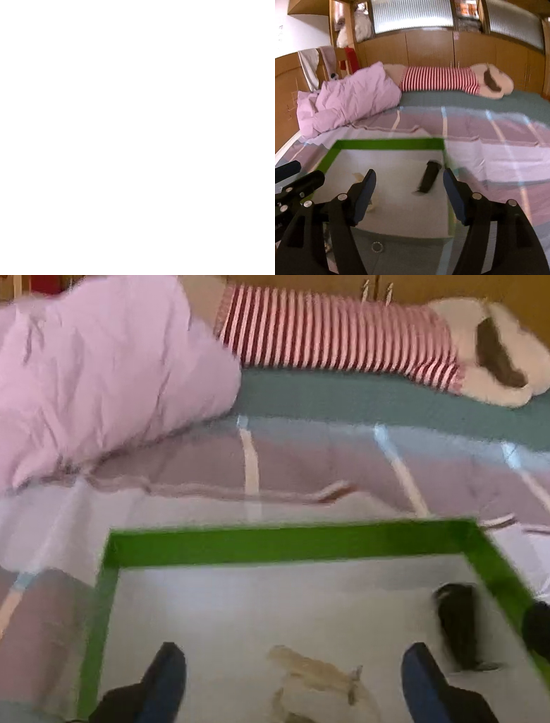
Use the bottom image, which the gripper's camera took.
> how far away is the point at <177, 574> from the camera in this shot
[1] 45.7 cm
[2] 29.9 cm
2
> Along the viewing direction, how far away is the green-walled tray at <292, 546>?
[1] 15.8 cm
[2] 30.3 cm
[3] 4.3 cm
[4] 8.3 cm
2
> In this picture, how far from the camera is the point at <12, 562>?
[1] 148.1 cm
[2] 16.6 cm
[3] 71.4 cm
[4] 34.4 cm
4
> Straight-line distance, the point at <234, 655> to the point at <300, 324>?
[1] 74.3 cm
[2] 637.9 cm
[3] 152.1 cm
[4] 311.5 cm
1
> Would the point at <308, 574> be more than 80 cm from the camera in this shot?
[1] Yes
[2] No
2
> Tell me how far into the scene the point at <234, 655> sits, measured from the camera.
[1] 4.8 cm
[2] 8.7 cm
[3] 15.5 cm
[4] 27.8 cm
4
> Is the point at <269, 663> more distant from the camera than 20 cm?
[1] Yes
[2] No
1
> distance the point at <308, 574> and the green-walled tray at <292, 546>
[1] 2.7 cm
[2] 4.6 cm
1
